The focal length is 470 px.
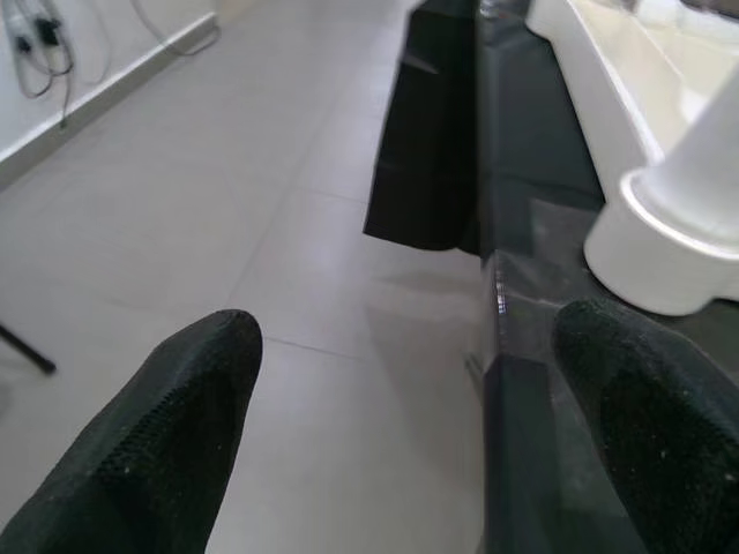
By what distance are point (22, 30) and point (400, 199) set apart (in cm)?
96.4

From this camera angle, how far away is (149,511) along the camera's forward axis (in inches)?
2.36

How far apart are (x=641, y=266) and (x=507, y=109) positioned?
195 millimetres

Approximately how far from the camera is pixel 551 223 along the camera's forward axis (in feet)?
0.884

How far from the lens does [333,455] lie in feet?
2.577

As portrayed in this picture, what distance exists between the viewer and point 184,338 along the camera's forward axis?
0.082m

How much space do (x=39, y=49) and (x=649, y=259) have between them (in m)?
1.393

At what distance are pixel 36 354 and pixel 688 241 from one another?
98.0 centimetres

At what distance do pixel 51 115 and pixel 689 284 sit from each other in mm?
1442

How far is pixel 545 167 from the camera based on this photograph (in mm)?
311

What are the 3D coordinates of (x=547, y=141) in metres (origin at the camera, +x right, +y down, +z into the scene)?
(0.125, -0.092, 0.335)

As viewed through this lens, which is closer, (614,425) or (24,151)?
(614,425)

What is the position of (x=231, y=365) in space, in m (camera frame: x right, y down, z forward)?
(-0.025, 0.017, 0.082)

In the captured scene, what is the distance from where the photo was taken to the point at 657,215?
20.5cm

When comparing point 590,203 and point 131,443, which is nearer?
point 131,443

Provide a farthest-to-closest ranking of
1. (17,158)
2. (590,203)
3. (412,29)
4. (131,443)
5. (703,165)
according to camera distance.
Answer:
(17,158), (412,29), (590,203), (703,165), (131,443)

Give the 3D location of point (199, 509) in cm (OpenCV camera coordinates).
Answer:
(-2.6, 3.6, 7.1)

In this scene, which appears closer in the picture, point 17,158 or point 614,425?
point 614,425

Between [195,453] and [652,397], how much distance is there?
0.225ft

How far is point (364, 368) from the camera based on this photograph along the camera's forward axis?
899 millimetres

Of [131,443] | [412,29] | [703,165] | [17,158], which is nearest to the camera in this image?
[131,443]

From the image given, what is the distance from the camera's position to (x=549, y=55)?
44.8 centimetres

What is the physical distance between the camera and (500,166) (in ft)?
1.011
